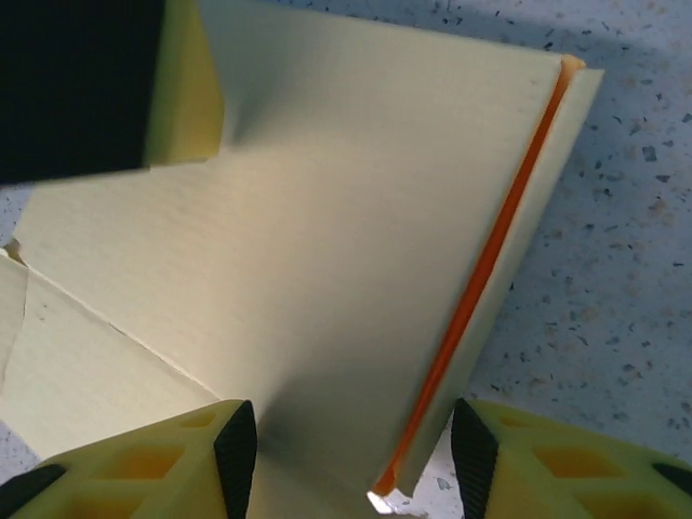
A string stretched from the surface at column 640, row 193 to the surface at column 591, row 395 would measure 58 mm.
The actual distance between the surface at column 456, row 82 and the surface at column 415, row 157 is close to 20 mm.
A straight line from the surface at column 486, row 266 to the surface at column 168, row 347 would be 85 mm long.
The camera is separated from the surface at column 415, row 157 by 98 mm.
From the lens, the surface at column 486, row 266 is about 93 mm away.
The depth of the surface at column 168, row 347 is 115 mm.
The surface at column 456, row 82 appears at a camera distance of 97 mm.
